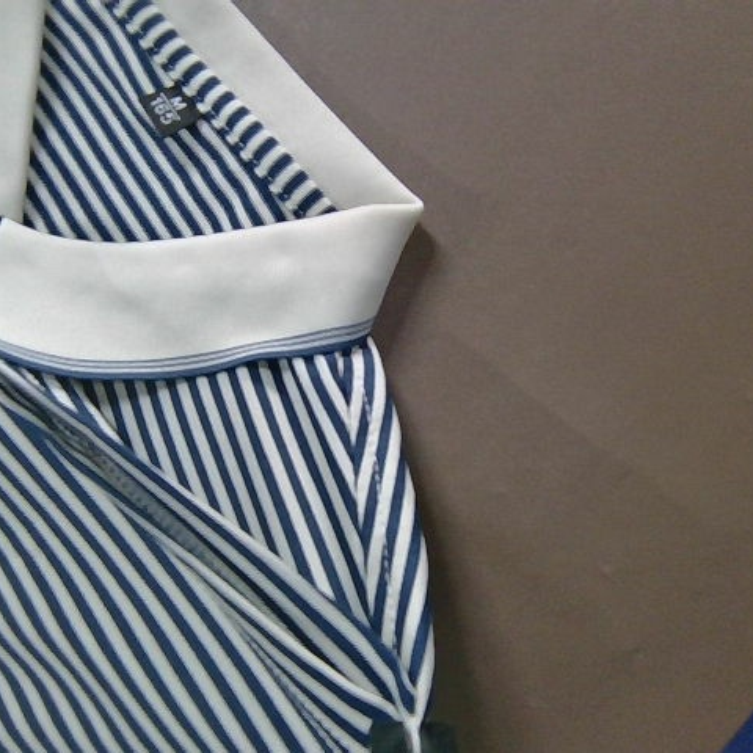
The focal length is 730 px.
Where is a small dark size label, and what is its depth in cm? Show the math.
Pixel: (168, 107)
Opposite edges: (160, 87), (181, 129)
Size in the image = sqrt((181 - 160)^2 + (129 - 87)^2) = 47 px
Real size: about 1.5 cm
Distance = focal length * real size / size in the image = 730 * 1.5 / 47 = 23.3 cm
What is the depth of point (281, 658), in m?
0.198
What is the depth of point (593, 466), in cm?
21.1
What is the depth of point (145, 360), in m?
0.212
